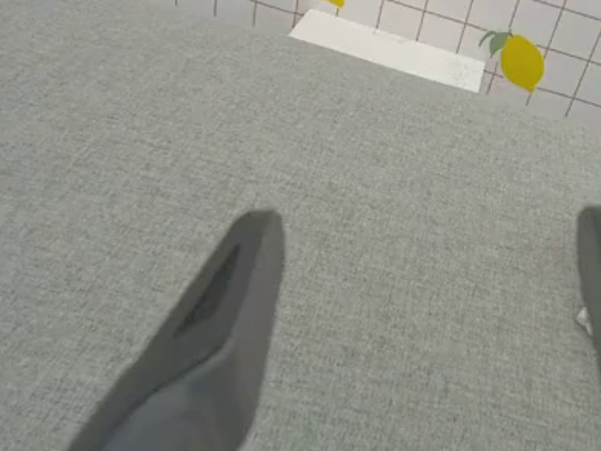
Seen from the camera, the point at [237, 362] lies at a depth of 9.1 centimetres.
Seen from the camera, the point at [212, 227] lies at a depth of 24.8 centimetres.
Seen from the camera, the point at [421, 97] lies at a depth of 34.4 centimetres.
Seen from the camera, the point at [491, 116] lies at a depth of 34.0 centimetres.
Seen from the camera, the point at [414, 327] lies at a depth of 22.4 centimetres.
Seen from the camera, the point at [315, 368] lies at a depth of 20.9 centimetres.
